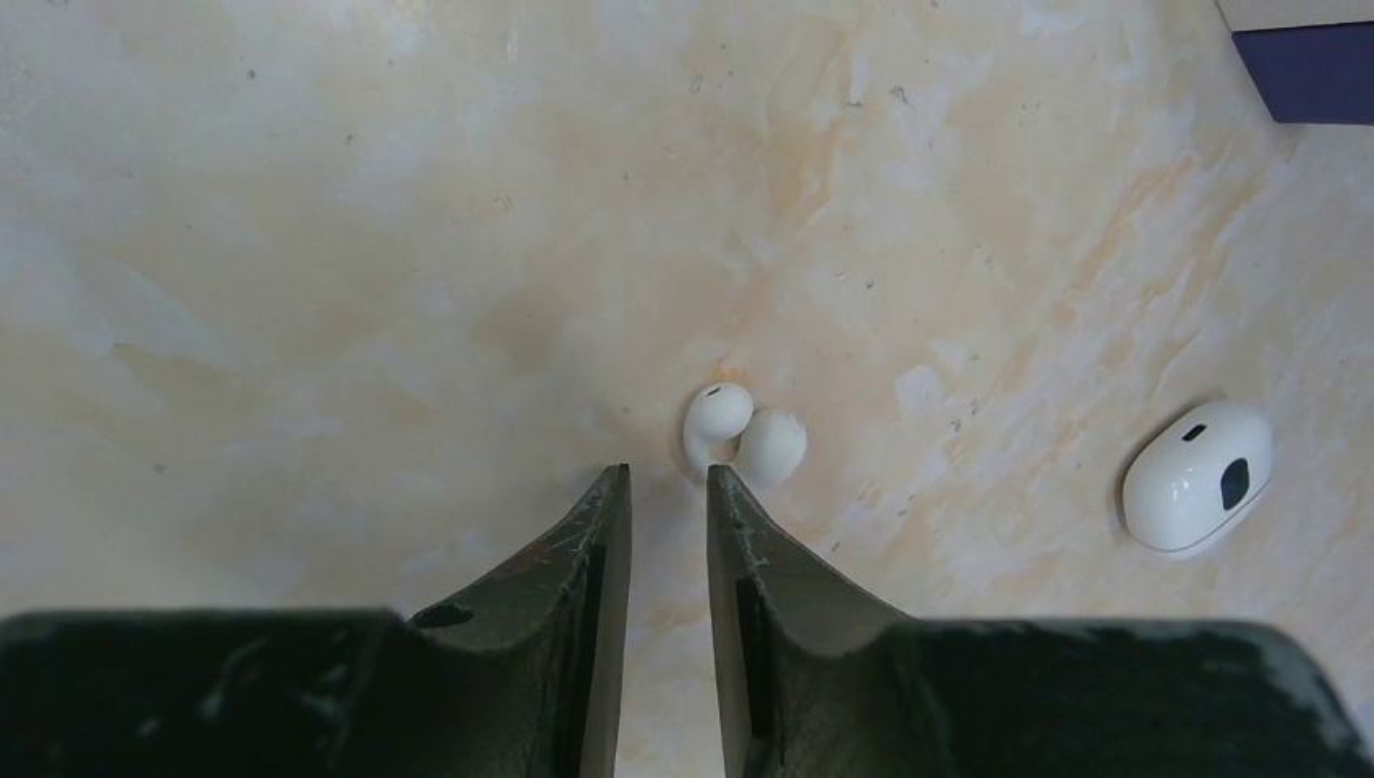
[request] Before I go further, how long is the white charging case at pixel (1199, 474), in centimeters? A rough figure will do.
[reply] I'd say 5 centimeters.
